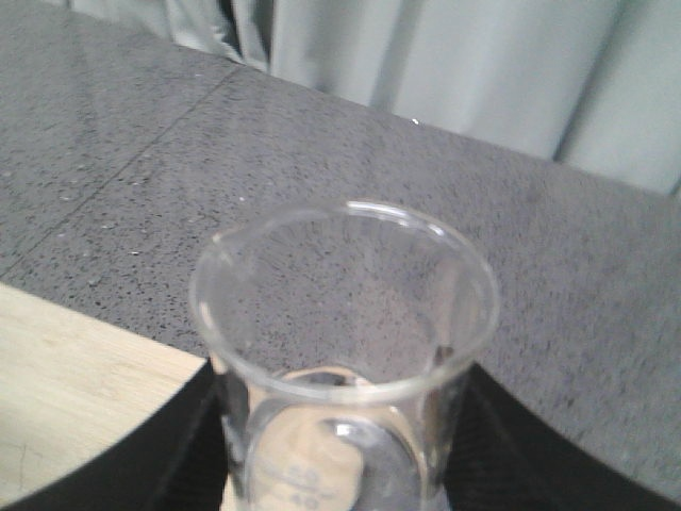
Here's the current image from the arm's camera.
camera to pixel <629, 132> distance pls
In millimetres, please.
464

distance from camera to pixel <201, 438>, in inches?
3.3

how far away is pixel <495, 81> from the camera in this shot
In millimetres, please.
461

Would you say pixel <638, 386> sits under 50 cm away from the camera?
Yep.

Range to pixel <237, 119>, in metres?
0.453

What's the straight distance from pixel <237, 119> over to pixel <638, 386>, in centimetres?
35.9

